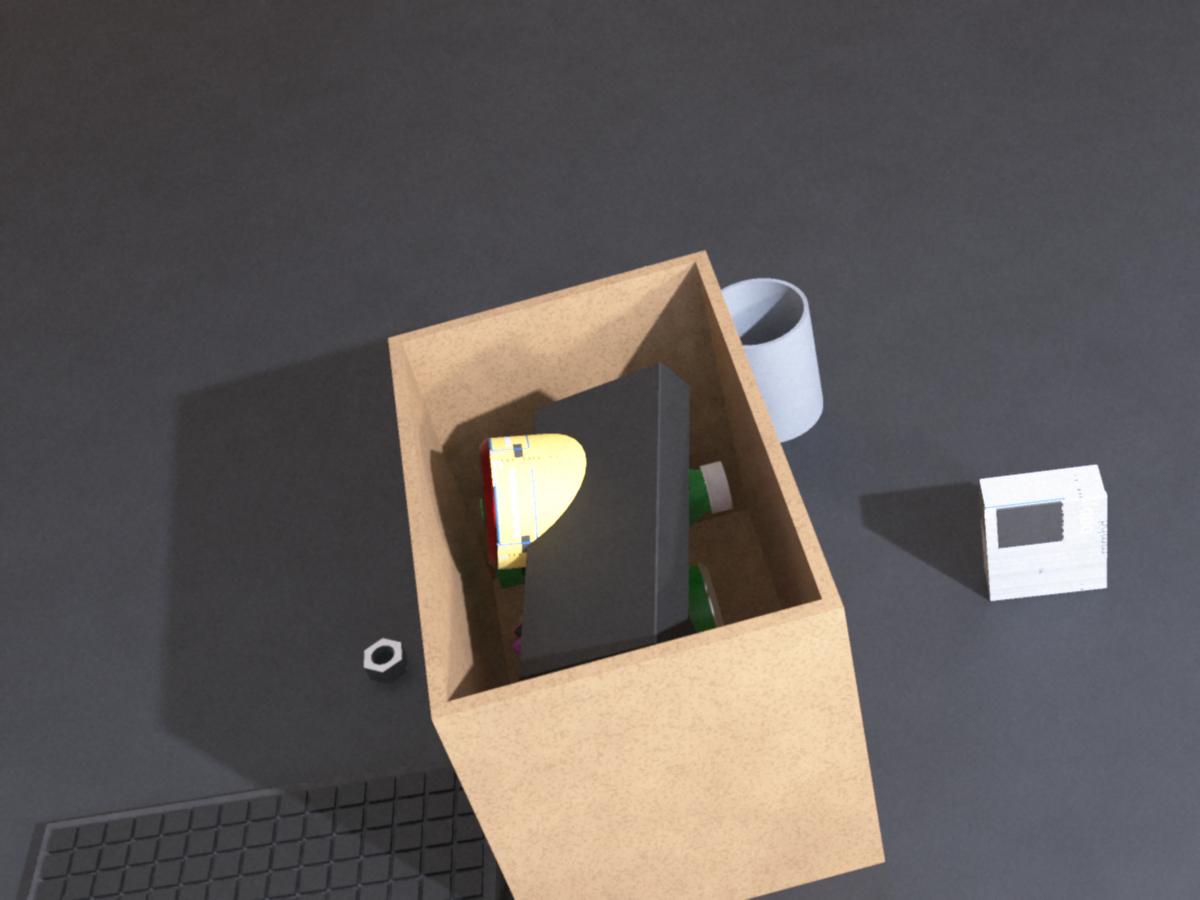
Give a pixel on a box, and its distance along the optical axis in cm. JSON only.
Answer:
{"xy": [1044, 532], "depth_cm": 96.7}

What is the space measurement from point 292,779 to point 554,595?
28.2 centimetres

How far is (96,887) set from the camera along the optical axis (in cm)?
97.6

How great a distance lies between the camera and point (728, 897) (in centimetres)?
89.2

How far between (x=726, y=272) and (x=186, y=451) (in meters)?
0.462

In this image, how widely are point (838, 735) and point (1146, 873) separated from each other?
196 millimetres

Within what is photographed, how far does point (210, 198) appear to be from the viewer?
1571 mm

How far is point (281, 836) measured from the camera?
3.196 ft

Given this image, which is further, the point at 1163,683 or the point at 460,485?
the point at 460,485

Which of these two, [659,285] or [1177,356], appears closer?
[659,285]

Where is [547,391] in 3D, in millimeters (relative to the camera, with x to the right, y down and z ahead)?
(-33, -37, 1012)

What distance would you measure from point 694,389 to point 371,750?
1.023 feet

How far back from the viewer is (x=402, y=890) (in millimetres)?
928

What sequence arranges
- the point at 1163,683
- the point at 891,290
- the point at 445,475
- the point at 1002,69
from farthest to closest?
the point at 1002,69 > the point at 891,290 > the point at 445,475 > the point at 1163,683

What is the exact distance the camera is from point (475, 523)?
107.6 centimetres

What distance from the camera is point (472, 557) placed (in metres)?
1.028

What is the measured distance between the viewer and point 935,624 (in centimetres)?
100.8

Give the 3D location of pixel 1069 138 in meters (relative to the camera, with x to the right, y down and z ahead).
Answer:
(0.395, -0.262, 1.347)
